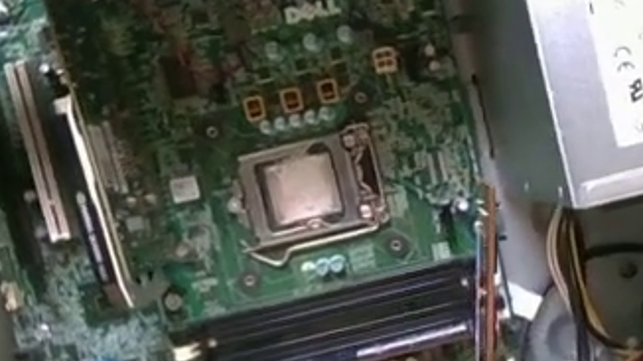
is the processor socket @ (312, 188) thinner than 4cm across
no
